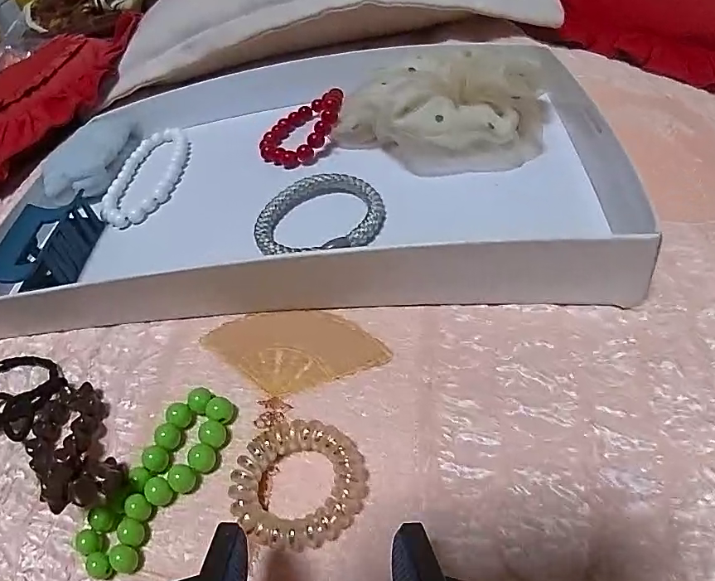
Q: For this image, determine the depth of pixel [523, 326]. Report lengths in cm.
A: 17.8 centimetres.
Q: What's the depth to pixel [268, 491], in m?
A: I'd say 0.147 metres.
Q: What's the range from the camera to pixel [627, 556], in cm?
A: It's 11.4 centimetres away.
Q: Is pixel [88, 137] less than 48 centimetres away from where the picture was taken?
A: Yes.
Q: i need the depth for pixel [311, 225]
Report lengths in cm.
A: 23.5 centimetres from the camera.
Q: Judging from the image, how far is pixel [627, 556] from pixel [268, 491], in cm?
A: ~11.1 centimetres
